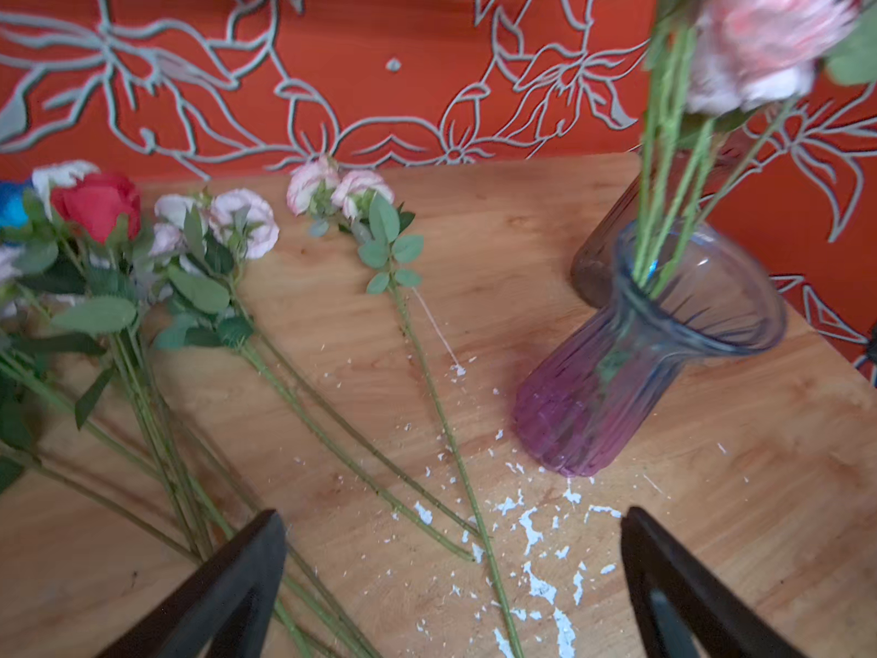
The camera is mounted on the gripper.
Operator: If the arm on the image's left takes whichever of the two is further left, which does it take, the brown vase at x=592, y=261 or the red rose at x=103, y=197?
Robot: The red rose
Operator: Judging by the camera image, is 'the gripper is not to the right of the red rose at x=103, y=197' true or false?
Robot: False
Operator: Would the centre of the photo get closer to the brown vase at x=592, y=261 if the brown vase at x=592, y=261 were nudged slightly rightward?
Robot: No
